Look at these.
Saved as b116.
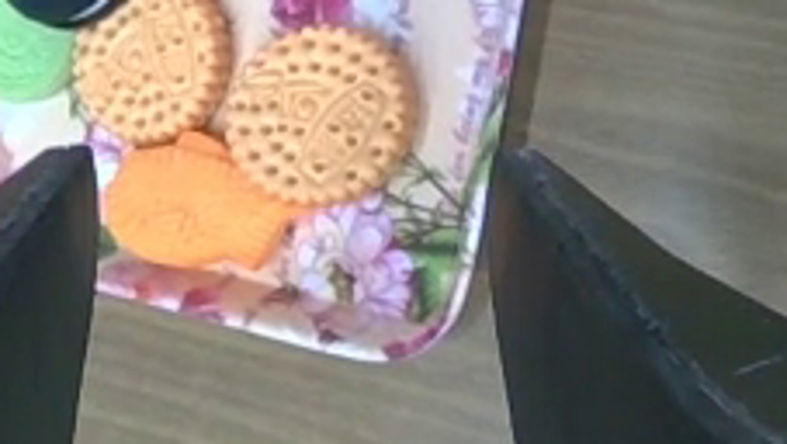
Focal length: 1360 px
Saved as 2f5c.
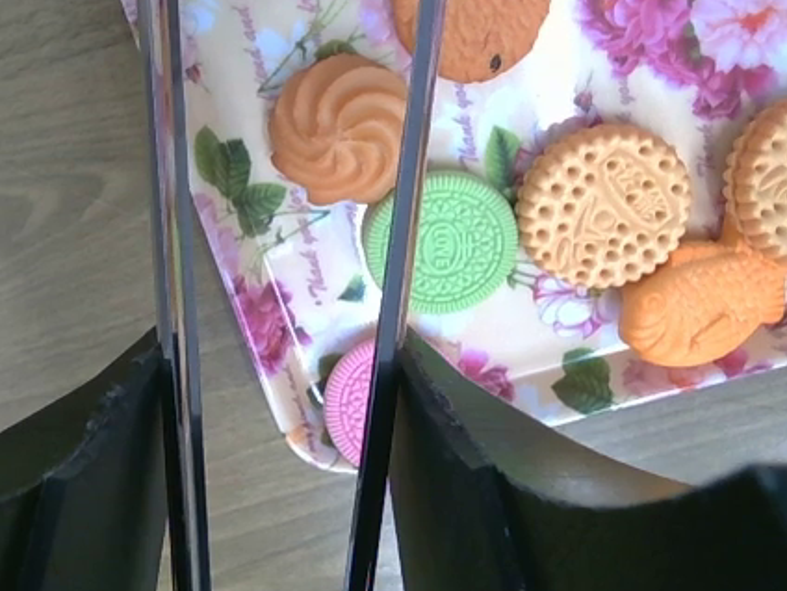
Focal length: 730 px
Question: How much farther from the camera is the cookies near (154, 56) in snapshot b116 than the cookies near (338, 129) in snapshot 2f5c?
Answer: 7.1in.

